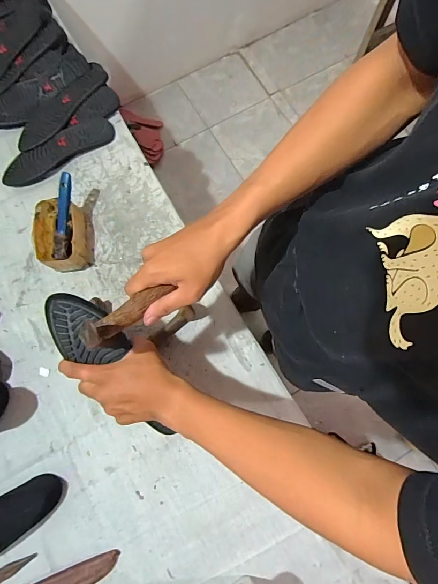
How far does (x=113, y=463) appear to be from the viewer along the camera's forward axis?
583mm

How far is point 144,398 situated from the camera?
0.419 meters

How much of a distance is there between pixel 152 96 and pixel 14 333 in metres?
1.319

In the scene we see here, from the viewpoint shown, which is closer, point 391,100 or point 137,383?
point 391,100

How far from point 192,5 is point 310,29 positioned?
0.619m

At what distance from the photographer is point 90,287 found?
25.79 inches

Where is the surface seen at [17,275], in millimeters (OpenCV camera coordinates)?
(-390, -32, 656)

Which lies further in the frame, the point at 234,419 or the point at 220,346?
the point at 220,346

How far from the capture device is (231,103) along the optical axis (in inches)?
61.80

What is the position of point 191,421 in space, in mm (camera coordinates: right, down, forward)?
(-31, 147, 383)

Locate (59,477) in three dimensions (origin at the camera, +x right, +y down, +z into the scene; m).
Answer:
(-0.270, 0.314, 0.574)

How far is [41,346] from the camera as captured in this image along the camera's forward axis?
2.059 ft

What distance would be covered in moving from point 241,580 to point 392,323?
532mm

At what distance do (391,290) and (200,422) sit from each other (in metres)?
0.239

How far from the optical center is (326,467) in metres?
0.294

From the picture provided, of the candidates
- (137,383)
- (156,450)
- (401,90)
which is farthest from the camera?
(156,450)

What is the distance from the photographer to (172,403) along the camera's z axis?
1.324 feet

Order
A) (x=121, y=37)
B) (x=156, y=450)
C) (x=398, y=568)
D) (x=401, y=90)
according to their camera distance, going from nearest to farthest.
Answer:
(x=398, y=568)
(x=401, y=90)
(x=156, y=450)
(x=121, y=37)

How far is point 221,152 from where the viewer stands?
4.936ft

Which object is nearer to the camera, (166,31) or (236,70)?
(166,31)

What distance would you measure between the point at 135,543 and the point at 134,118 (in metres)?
1.529

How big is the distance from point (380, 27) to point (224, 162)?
2.714ft

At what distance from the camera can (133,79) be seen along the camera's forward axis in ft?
4.969
